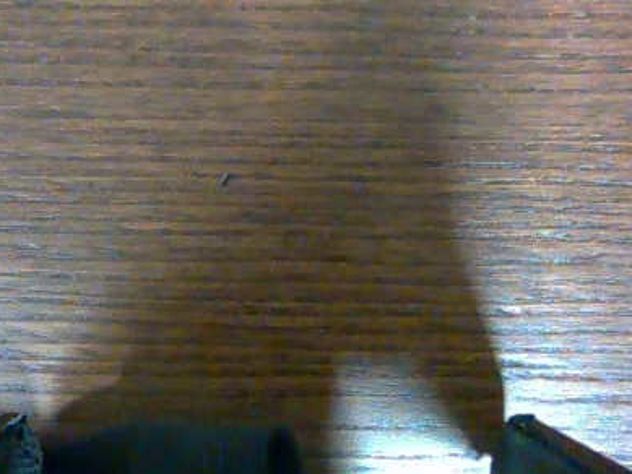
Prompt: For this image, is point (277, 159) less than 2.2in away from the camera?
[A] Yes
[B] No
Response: [B] No

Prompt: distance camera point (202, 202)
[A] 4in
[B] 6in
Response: [A] 4in

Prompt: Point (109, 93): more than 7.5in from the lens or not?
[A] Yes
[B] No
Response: [B] No

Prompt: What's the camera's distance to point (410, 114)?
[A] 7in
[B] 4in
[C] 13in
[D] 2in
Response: [B] 4in

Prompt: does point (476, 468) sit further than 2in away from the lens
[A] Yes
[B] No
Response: [A] Yes

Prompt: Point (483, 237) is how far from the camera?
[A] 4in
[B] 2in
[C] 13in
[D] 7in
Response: [A] 4in

